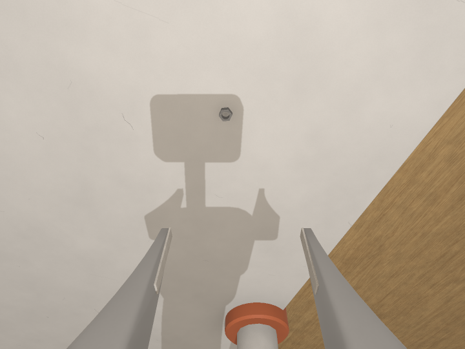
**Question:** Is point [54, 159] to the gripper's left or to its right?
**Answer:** That's left.

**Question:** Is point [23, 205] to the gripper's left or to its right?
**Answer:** That's left.

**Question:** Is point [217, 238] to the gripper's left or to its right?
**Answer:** That's left.

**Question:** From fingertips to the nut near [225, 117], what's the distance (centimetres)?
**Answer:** 11.9 cm, roughly.

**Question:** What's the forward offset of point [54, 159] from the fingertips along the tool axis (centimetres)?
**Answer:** About 12.2 cm.

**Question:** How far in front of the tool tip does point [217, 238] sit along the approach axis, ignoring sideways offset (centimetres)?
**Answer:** Something like 12.3 cm.

